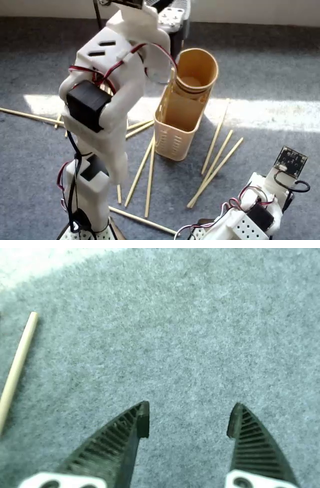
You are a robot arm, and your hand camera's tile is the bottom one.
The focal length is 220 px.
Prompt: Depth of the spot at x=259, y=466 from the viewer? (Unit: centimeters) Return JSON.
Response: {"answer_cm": 8.4}

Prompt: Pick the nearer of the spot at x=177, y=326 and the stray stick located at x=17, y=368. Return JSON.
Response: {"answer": "stray stick located at x=17, y=368"}

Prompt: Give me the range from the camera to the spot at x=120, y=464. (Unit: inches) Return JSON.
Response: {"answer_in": 3.2}

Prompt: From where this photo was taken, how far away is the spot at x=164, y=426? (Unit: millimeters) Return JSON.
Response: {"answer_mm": 143}

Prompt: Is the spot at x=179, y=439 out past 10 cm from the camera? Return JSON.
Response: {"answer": true}

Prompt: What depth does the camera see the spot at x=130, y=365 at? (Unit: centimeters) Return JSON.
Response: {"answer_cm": 14.8}

